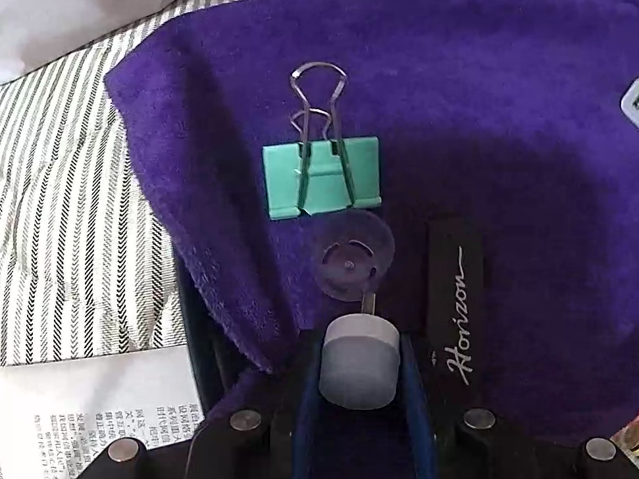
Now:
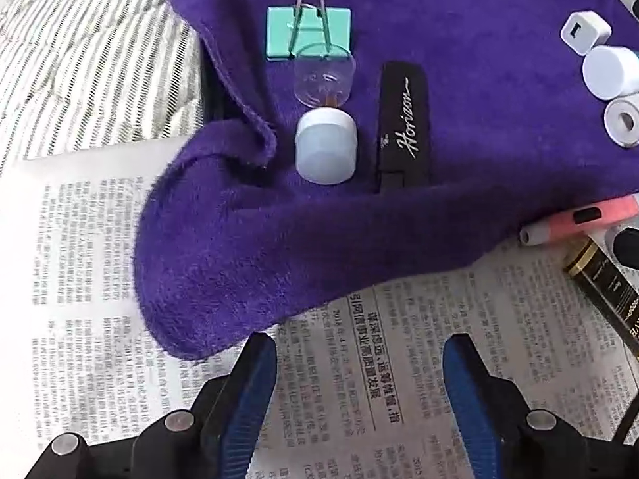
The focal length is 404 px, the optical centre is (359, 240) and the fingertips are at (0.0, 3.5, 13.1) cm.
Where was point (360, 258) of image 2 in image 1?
out of view
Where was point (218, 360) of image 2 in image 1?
out of view
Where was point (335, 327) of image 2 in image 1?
out of view
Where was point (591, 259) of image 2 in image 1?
out of view
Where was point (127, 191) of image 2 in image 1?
[129, 428]
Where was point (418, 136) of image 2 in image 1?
[472, 343]
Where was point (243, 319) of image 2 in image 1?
out of view
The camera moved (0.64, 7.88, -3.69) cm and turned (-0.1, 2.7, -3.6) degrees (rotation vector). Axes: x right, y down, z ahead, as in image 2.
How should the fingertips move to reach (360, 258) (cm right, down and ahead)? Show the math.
Match in image 1: out of view, so can't triangulate
Depth by eye ≈ 13.3 cm
Right of the camera = (x - centre x) · depth / focal length = (360 - 359) · 13.3 / 404 = 0.0 cm
Down from the camera = (y - centre y) · depth / focal length = (258 - 240) · 13.3 / 404 = 0.6 cm
From the fingertips = (right, down, depth) - fingertips = (0.0, 0.6, 13.3) - (0.0, 3.5, 13.1) = (0.0, -2.9, 0.2) cm
Between the fingers? no
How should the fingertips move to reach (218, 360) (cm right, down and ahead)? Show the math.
Match in image 1: out of view, so can't triangulate
Depth by eye ≈ 12.7 cm
Right of the camera ≈ -4.8 cm
Down from the camera ≈ 4.1 cm
From the fingertips = (right, down, depth) - fingertips = (-4.8, 4.1, 12.7) - (0.0, 3.5, 13.1) = (-4.8, 0.6, -0.4) cm
Between the fingers? maybe
